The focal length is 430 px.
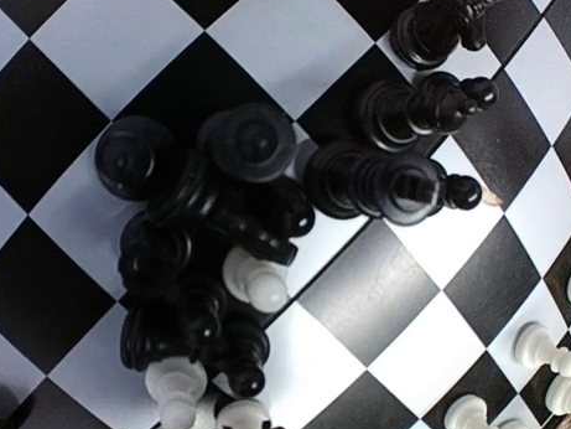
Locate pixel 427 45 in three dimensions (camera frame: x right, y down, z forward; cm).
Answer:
(3.7, -4.2, 9.8)

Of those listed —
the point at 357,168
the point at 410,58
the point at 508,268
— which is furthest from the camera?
the point at 508,268

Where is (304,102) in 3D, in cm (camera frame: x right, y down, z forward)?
(0.5, -2.8, 10.3)

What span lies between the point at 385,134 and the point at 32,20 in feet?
0.30

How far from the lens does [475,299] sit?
122mm

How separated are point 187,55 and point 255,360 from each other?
0.07 meters

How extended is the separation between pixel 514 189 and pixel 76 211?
0.413 ft

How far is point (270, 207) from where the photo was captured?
0.283 ft

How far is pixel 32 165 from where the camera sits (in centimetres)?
9.0

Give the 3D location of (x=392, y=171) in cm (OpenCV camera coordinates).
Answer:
(1.8, -0.7, 6.9)

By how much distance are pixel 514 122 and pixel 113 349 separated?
5.26 inches

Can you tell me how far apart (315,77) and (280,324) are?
0.208ft

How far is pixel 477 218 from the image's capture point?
119mm

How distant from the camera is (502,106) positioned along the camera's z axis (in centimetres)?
11.7

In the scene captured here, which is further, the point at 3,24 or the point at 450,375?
the point at 450,375

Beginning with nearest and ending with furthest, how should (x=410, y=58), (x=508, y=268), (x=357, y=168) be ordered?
(x=357, y=168) → (x=410, y=58) → (x=508, y=268)

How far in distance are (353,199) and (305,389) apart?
0.199 ft

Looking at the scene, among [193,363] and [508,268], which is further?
[508,268]

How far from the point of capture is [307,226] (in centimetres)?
8.4

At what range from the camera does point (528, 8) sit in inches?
4.58

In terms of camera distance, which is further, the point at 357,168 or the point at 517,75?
the point at 517,75

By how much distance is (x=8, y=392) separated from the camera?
0.310ft

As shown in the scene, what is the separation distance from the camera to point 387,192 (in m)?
0.07
